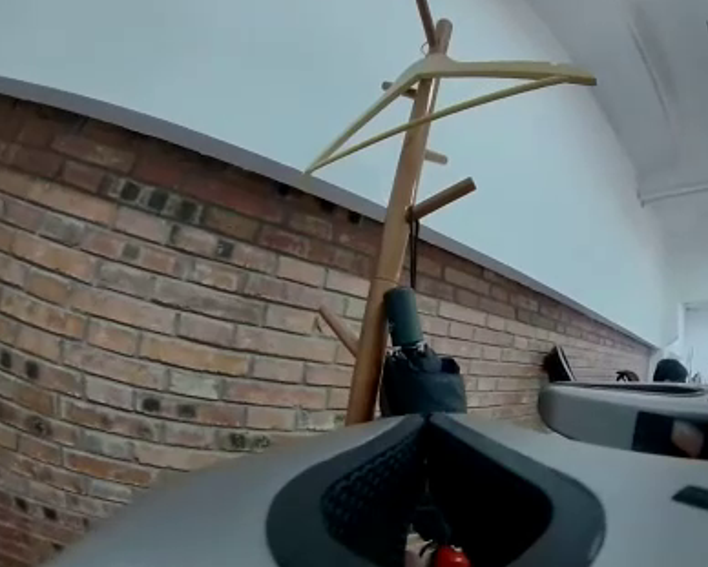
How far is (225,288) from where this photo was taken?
0.594 meters

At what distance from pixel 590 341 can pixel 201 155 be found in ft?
6.638

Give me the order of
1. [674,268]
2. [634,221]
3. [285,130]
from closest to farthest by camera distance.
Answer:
[285,130] → [634,221] → [674,268]

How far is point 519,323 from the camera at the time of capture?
97.3 centimetres

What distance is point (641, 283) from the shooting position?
4.909ft

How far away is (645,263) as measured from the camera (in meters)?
1.595

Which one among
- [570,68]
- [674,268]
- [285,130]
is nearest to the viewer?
[570,68]

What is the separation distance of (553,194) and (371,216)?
0.822 m

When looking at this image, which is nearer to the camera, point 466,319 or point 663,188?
point 466,319

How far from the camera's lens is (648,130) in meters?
1.353

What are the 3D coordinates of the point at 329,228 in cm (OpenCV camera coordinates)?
(-6.3, -13.6, 69.1)

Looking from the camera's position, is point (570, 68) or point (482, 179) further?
point (482, 179)

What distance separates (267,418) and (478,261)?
719 mm

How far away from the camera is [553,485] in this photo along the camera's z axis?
47 millimetres

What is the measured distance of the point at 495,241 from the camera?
0.733 metres

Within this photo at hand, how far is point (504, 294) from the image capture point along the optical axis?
0.942 m

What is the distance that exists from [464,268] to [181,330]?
80.3cm

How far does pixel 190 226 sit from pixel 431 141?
0.602 metres

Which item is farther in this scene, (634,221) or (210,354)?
(634,221)

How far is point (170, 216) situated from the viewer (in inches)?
21.85

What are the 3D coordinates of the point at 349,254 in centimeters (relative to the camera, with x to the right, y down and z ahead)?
(-1.3, -7.4, 70.7)

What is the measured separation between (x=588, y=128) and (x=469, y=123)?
126.6 cm

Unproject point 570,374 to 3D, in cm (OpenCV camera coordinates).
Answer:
(87.7, 38.9, 88.2)
